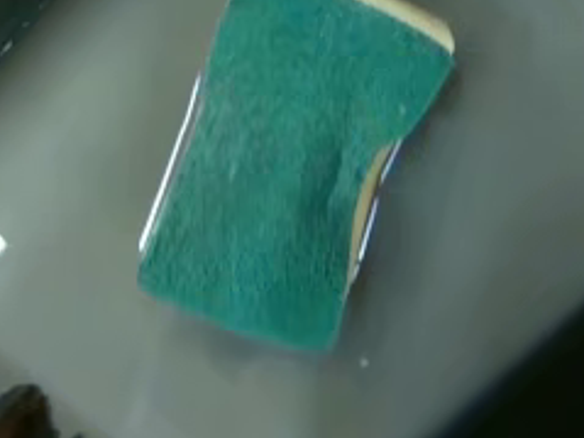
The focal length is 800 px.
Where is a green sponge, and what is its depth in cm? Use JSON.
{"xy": [328, 67], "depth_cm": 18.5}
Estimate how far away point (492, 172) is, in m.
0.224
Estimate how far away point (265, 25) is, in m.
0.183
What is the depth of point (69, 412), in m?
0.245
